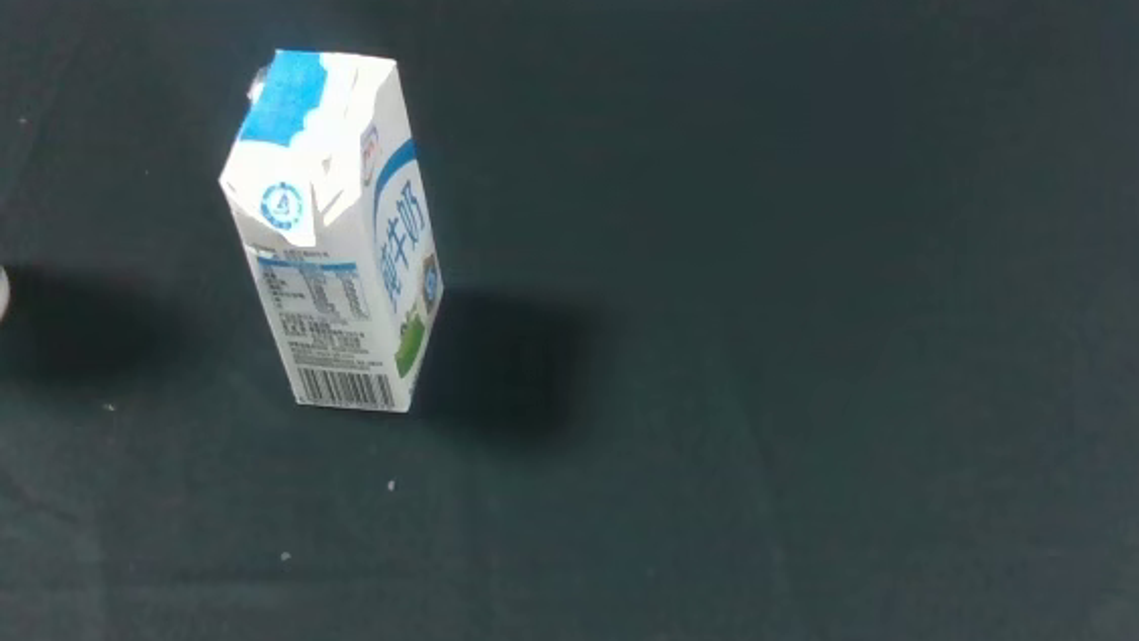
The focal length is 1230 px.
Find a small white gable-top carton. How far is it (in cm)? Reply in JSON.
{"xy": [328, 233], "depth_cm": 37.8}
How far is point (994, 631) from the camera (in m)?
0.41
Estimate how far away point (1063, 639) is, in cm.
40.6
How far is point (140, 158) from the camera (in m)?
0.53
